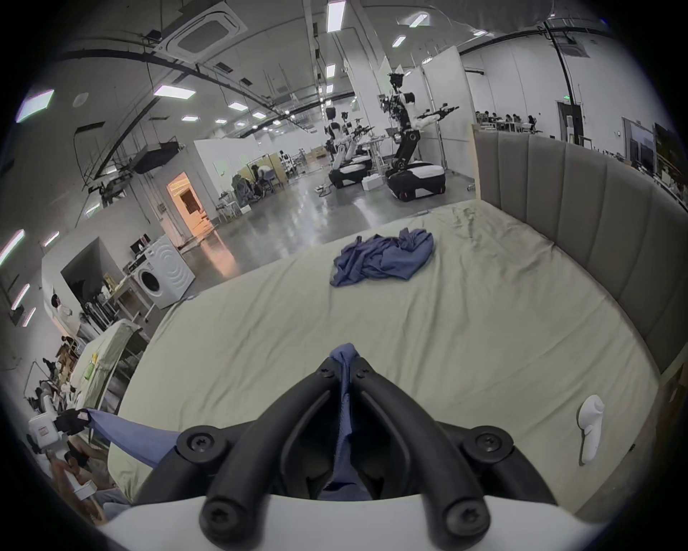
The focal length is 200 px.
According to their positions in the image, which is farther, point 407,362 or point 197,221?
point 197,221

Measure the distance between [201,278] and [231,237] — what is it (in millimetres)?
1459

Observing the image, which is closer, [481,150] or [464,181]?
[481,150]

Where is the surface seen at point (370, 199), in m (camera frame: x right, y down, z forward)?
(0.367, -1.050, 2.670)

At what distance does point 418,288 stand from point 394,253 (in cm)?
14.9

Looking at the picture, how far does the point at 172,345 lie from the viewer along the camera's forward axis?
2.255 ft

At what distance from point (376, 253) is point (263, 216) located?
158.72 inches

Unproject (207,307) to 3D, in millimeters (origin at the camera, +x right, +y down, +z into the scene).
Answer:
(-664, 154, 845)

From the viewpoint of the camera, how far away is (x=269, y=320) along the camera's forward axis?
2.076 ft

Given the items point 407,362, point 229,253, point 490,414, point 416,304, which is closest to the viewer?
point 490,414

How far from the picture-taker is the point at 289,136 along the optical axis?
580.0 cm

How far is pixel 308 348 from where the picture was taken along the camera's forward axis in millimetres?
497

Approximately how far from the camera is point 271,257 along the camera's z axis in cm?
223.6

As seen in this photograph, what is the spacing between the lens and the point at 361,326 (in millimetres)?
505

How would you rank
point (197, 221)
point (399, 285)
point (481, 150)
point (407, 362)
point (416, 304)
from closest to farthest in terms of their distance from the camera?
point (407, 362) → point (416, 304) → point (399, 285) → point (481, 150) → point (197, 221)

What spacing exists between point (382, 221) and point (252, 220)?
3.426 m

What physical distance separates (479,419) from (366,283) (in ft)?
1.567

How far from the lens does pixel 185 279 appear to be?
239.8 centimetres

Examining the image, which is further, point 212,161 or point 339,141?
point 212,161

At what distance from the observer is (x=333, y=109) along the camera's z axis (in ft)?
9.636

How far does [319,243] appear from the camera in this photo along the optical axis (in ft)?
6.903

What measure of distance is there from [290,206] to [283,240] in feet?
5.632

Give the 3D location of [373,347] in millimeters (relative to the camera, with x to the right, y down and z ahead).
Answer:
(67, 163, 447)
